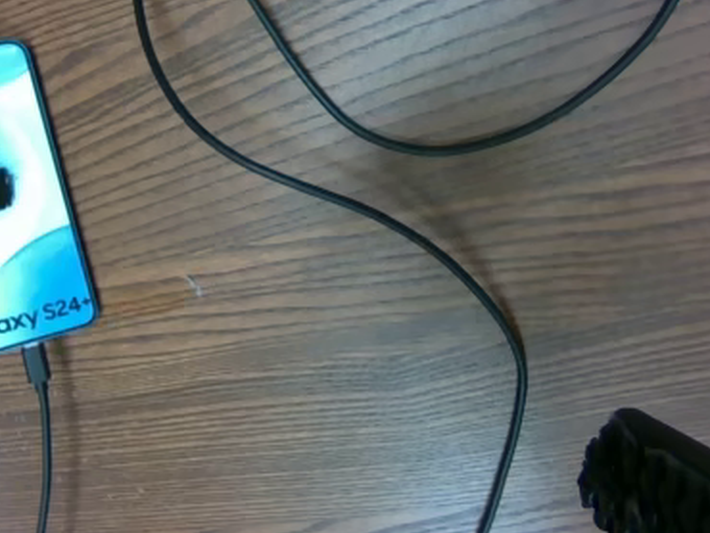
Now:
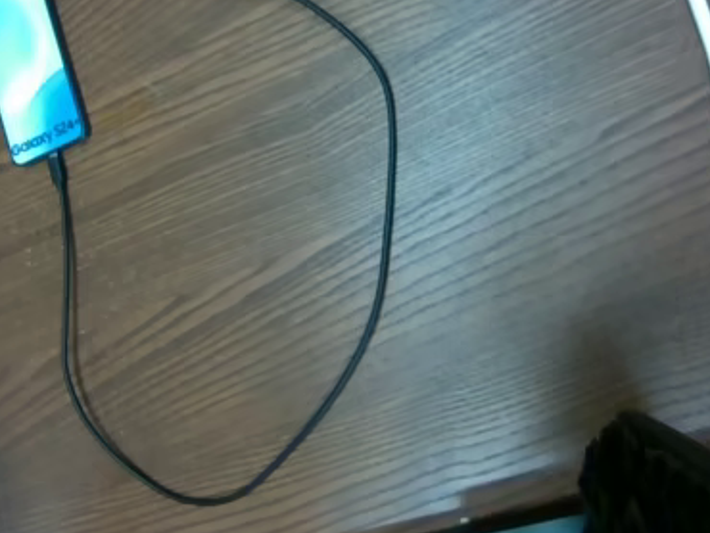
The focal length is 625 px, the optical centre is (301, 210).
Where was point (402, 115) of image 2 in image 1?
[533, 405]
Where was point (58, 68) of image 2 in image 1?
[60, 223]
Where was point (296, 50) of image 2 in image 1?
[404, 290]
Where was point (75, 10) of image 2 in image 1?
[83, 145]
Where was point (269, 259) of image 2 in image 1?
[325, 520]
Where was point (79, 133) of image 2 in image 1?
[86, 318]
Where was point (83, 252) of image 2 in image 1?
[73, 452]
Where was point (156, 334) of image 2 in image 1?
out of view
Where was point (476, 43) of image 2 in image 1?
[653, 344]
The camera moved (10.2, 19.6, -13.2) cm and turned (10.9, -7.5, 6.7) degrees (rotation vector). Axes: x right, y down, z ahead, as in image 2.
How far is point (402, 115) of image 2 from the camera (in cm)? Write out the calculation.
In image 1: (533, 405)
Lens distortion: small
Without the rotation = (533, 405) rotated by (-10.9, 7.5, -6.7) degrees = (688, 525)
Shift in y = 525 - 115 = 410 px
Pixels from centre = 525 - 210 = 315 px
Depth = (focal length * move down - pixels from centre * move ahead) / shift = (625 * 19.6 - 315 * (-13.2)) / 410 = (12250 - (-4158)) / 410 = 16408 / 410 = 40.0 cm
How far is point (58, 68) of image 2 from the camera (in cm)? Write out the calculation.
In image 1: (60, 223)
Lens distortion: small
Without the rotation = (60, 223) rotated by (-10.9, 7.5, -6.7) degrees = (155, 364)
Shift in y = 364 - 68 = 296 px
Pixels from centre = 364 - 210 = 154 px
Depth = (focal length * move down - pixels from centre * move ahead) / shift = (625 * 19.6 - 154 * (-13.2)) / 296 = (12250 - (-2032.8)) / 296 = 14282.8 / 296 = 48.3 cm
